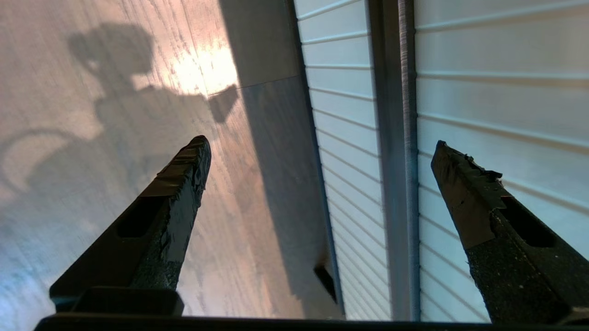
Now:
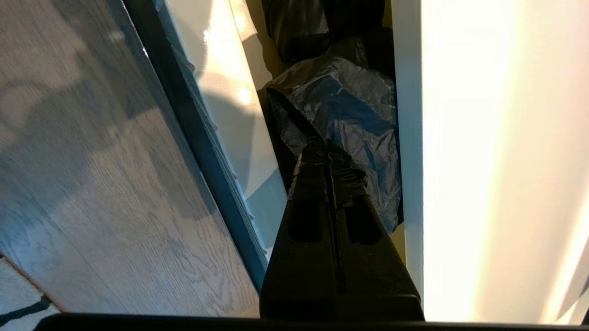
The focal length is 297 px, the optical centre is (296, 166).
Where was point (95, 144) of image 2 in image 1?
[120, 205]
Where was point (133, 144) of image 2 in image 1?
hidden
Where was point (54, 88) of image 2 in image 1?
[83, 138]
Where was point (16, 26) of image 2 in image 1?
[52, 65]
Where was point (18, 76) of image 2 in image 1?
[43, 122]
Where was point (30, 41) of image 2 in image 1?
[65, 82]
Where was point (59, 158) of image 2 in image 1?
[74, 221]
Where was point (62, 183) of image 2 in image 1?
[74, 251]
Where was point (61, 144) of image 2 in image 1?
[80, 204]
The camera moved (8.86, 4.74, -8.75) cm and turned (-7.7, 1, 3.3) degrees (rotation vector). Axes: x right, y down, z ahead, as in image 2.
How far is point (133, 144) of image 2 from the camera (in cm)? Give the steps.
Match in image 1: hidden, so can't triangulate
Depth by eye ≈ 48.5 cm
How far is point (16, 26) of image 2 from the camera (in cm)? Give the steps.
Match in image 1: (52, 65)
Lens distortion: small
With the camera's turn undone = (52, 65) rotated by (7.7, -1, -3.3) degrees = (22, 32)
Shift in x = 22 - 16 = 6 px, too small to triangulate
Depth by eye ≈ 37.7 cm
